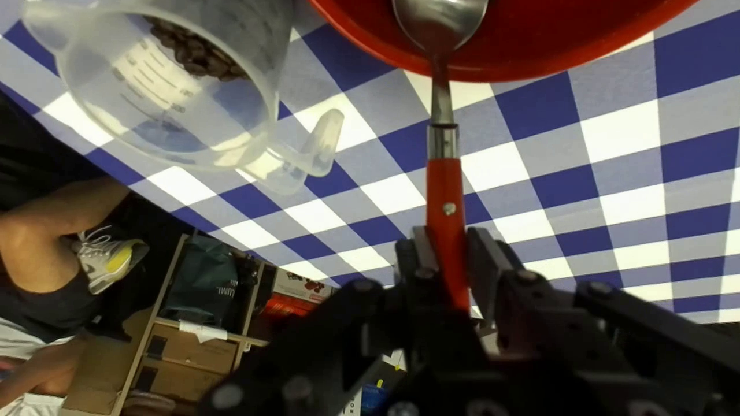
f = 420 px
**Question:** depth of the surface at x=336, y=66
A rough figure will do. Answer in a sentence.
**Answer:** The surface at x=336, y=66 sits 10 in from the camera.

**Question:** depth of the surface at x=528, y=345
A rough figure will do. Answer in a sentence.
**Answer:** The surface at x=528, y=345 sits 4 in from the camera.

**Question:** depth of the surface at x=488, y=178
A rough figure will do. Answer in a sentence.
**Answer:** The surface at x=488, y=178 sits 12 in from the camera.

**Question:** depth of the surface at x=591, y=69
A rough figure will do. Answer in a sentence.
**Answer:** The surface at x=591, y=69 sits 9 in from the camera.

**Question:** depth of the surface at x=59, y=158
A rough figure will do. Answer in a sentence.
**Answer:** The surface at x=59, y=158 sits 53 in from the camera.

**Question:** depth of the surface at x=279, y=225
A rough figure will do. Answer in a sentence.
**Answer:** The surface at x=279, y=225 sits 16 in from the camera.

